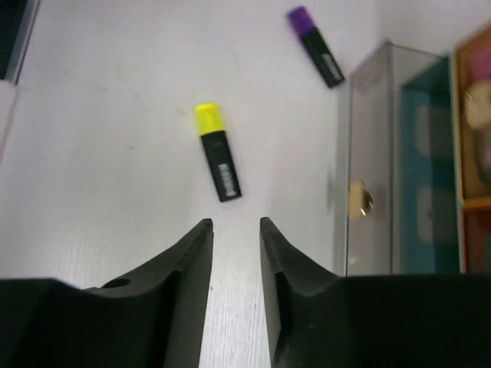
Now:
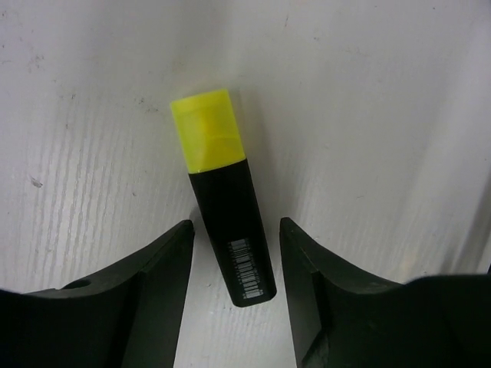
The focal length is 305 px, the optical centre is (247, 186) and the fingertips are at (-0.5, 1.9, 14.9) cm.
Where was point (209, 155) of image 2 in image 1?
[212, 125]
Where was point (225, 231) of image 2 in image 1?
[216, 160]
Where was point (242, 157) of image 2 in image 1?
[223, 129]
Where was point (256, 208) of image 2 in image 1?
[230, 152]
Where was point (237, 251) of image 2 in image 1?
[222, 170]
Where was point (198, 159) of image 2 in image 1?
[208, 126]
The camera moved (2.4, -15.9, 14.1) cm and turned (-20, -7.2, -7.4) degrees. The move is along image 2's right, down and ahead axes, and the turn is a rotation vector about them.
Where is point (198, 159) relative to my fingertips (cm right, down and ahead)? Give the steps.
Same point in image 1: (208, 126)
Lens distortion: small
With the camera's turn undone = (208, 126) rotated by (20, 7.2, 7.4) degrees = (261, 0)
Parallax in y = 0 − 159 = -159 px
Pixels from centre = 0 − 186 = -186 px
Depth = (focal length × move down − pixels from centre × move ahead) ÷ parallax = (305 × (-15.9) − (-186) × 14.1) ÷ (-159) = (-4849.5 − (-2622.6)) ÷ (-159) = -2226.9 ÷ (-159) = 14.0 cm
Right of the camera = (x − centre x) × depth ÷ focal length = (198 − 247) × 14.0 ÷ 305 = -2.2 cm
Down from the camera = (y − centre y) × depth ÷ focal length = (159 − 186) × 14.0 ÷ 305 = -1.2 cm
From the fingertips = (right, down, depth) − fingertips = (-2.2, -1.2, 14.0) − (-0.5, 1.9, 14.9) = (-1.7, -3.1, -0.9) cm
Between the fingers? no
